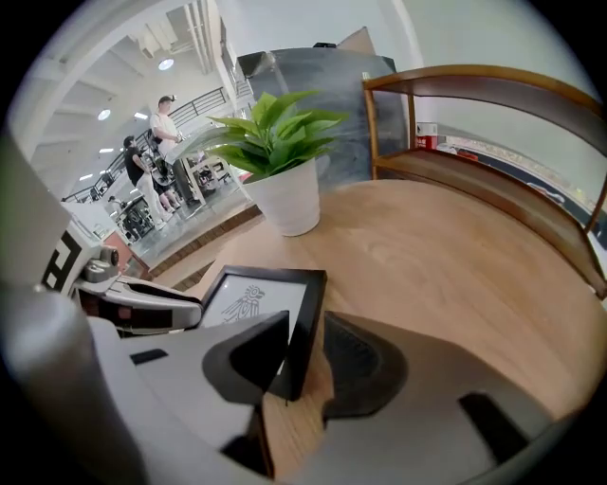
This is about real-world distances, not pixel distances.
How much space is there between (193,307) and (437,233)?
314 mm

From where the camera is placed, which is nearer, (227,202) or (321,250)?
(321,250)

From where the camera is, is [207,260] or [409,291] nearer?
[409,291]

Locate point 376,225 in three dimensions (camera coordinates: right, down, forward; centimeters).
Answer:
(10.0, -2.4, 19.3)

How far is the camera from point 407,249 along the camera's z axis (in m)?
0.15

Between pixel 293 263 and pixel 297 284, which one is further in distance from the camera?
pixel 293 263

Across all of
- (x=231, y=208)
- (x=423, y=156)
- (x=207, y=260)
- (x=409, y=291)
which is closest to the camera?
(x=409, y=291)

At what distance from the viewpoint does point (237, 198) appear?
56.99 inches

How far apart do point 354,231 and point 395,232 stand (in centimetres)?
5.7

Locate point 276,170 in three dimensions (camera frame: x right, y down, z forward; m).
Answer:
(-0.040, -0.097, 0.180)

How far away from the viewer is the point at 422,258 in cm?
13.7

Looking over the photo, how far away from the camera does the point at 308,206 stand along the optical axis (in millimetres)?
211

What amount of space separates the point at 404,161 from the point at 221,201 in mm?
1619

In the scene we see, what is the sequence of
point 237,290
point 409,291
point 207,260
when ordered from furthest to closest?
point 207,260
point 237,290
point 409,291

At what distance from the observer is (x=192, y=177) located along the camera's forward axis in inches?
53.85

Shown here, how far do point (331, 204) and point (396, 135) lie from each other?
45.2cm

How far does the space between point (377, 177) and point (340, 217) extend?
0.28 meters

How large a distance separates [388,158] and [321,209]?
13.41 inches

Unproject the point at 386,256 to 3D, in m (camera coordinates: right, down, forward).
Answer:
(0.094, 0.016, 0.155)

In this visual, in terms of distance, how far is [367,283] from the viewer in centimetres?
14.0

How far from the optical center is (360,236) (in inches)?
7.44

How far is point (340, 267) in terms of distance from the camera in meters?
0.16

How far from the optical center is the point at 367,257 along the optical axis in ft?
0.53
